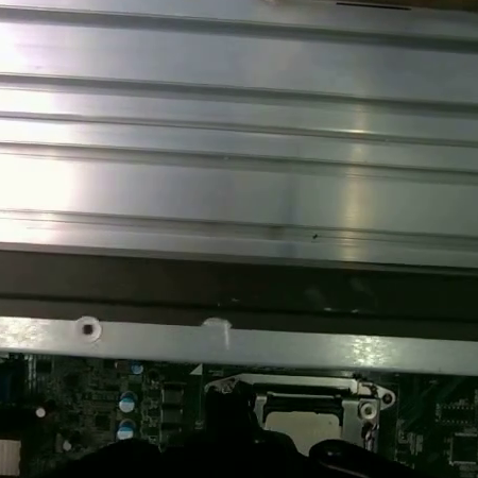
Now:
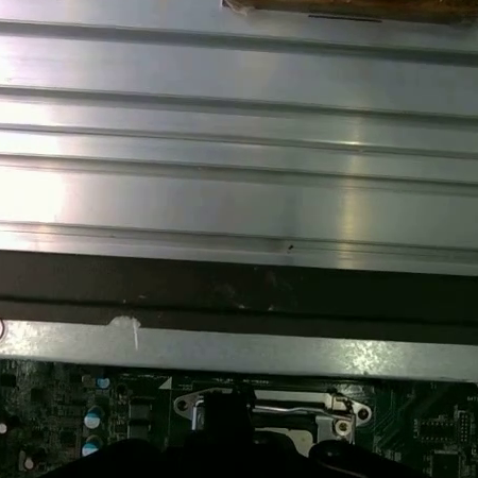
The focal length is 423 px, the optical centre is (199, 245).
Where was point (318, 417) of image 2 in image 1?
[344, 402]
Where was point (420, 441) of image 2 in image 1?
[441, 424]
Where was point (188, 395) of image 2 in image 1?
[219, 381]
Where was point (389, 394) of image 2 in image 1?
[412, 380]
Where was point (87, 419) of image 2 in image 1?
[122, 403]
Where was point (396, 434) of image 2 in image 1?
[418, 418]
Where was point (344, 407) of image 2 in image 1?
[369, 392]
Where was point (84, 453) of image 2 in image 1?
[118, 436]
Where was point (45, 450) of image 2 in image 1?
[80, 433]
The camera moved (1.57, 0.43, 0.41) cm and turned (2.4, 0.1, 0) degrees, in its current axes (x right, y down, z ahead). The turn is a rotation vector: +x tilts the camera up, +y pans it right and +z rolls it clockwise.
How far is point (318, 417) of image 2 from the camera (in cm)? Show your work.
Same point in image 1: (344, 402)
Lens distortion: small
Corrected for the turn = (344, 402) rotated by (-2.4, -0.1, 0) degrees = (346, 422)
Shift in x = 346 − 318 = 28 px
Pixels from centre = 346 − 199 = 147 px
Depth = (focal length × move right − pixels from centre × move ahead) / shift = (423 × 1.57 − 147 × 0.41) / 28 = (664.11 − 60.27) / 28 = 603.84 / 28 = 21.6 cm
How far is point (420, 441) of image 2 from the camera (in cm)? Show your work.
Same point in image 1: (441, 424)
Lens distortion: small
Corrected for the turn = (441, 424) rotated by (-2.4, -0.1, 0) degrees = (445, 445)
Shift in x = 445 − 420 = 25 px
Pixels from centre = 445 − 199 = 246 px
Depth = (focal length × move right − pixels from centre × move ahead) / shift = (423 × 1.57 − 246 × 0.41) / 25 = (664.11 − 100.86) / 25 = 563.25 / 25 = 22.5 cm
